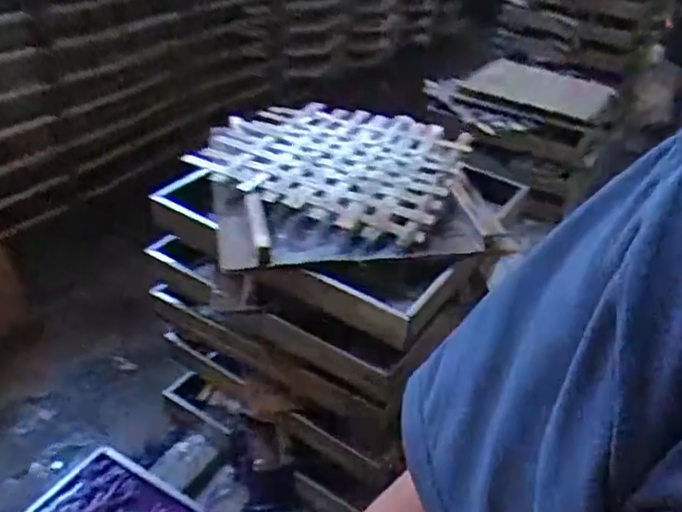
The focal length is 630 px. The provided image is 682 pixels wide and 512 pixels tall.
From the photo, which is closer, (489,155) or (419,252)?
(419,252)

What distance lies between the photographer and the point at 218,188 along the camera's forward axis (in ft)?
3.52

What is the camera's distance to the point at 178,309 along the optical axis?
123.9 cm

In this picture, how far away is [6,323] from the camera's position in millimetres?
1876

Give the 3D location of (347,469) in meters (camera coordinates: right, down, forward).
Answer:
(0.013, 0.406, 1.191)

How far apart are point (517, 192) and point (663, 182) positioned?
3.646ft

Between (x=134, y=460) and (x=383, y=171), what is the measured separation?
719mm

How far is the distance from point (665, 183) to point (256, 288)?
0.84m

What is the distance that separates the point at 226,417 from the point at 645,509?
1.15 m

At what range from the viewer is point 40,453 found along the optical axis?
5.806ft

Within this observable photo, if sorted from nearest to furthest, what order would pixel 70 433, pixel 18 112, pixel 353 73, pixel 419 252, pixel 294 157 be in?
pixel 419 252, pixel 294 157, pixel 18 112, pixel 70 433, pixel 353 73

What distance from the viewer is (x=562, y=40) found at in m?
2.29

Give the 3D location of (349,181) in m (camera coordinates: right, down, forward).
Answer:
(0.016, -0.134, 1.130)

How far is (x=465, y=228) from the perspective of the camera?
1.09 m

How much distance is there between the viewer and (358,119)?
1363mm

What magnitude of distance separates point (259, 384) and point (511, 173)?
1304mm

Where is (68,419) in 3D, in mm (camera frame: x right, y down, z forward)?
(-798, 478, 1833)

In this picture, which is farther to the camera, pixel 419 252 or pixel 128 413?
pixel 128 413

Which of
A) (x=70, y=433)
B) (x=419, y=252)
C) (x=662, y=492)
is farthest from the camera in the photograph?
(x=70, y=433)

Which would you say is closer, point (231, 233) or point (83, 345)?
point (231, 233)

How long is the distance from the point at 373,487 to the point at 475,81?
4.732 ft

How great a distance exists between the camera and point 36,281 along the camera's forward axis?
189.7 cm

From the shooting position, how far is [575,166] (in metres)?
2.26
